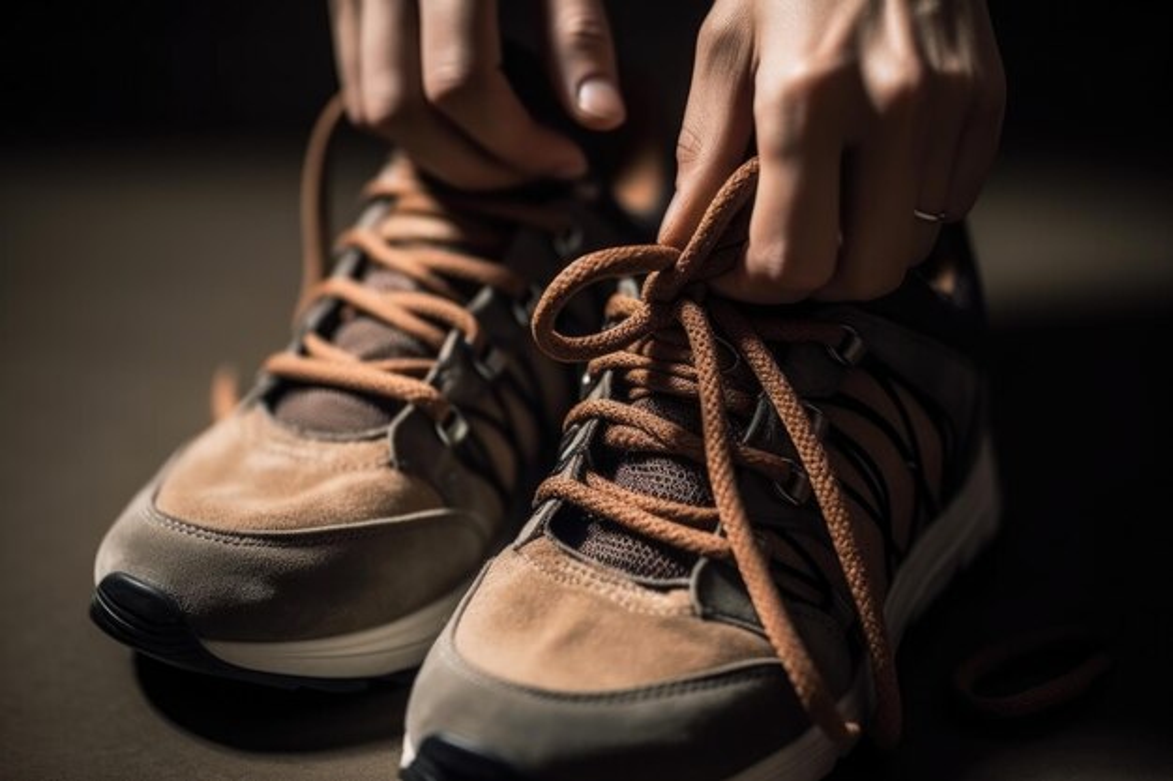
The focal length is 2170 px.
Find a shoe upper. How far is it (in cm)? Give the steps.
Position in the image: (373, 424)
Endpoints: (201, 633), (568, 191)
Span in pixels = sqrt((568 - 201)**2 + (633 - 191)**2) = 575 px
Real span ~ 16.3 cm
Depth = focal length * real span / span in pixels = 2170 * 16.3 / 575 = 61.5 cm
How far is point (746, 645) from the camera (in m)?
0.525
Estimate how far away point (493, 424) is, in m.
0.635
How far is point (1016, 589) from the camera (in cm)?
62.9
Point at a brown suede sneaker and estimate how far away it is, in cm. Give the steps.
Position in the image: (724, 532)
Endpoints: (454, 780), (965, 251)
Span in pixels = sqrt((965 - 454)**2 + (780 - 251)**2) = 736 px
Real span ~ 18.4 cm
Depth = focal length * real span / span in pixels = 2170 * 18.4 / 736 = 54.2 cm
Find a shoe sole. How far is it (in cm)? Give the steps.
Position in the image: (267, 660)
Endpoints: (94, 622), (420, 656)
Span in pixels = sqrt((420 - 94)**2 + (656 - 622)**2) = 328 px
Real span ~ 8.7 cm
Depth = focal length * real span / span in pixels = 2170 * 8.7 / 328 = 57.6 cm
